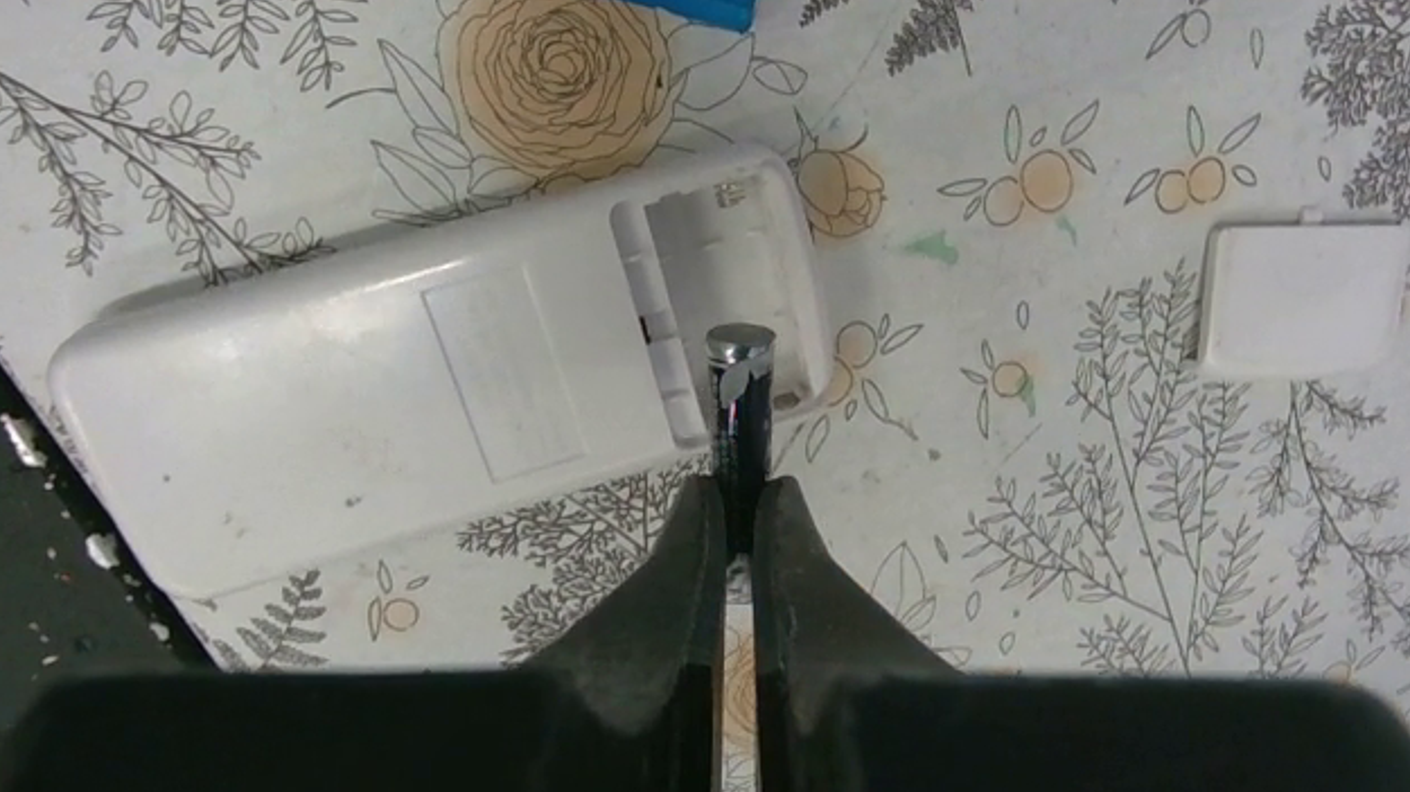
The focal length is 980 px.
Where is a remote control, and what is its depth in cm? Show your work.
Position in the image: (393, 398)
Endpoints: (92, 475), (813, 256)
Size in the image = √((813 − 92)² + (475 − 256)²) = 754 px
Real size ≈ 13.2 cm
Distance from the camera = focal length × real size ÷ size in the image = 980 × 13.2 ÷ 754 = 17.2 cm
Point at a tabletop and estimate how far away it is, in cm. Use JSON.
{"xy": [1135, 28], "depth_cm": 19.2}
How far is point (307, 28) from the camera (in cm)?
16.5
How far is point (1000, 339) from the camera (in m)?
0.21
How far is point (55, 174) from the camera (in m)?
0.17
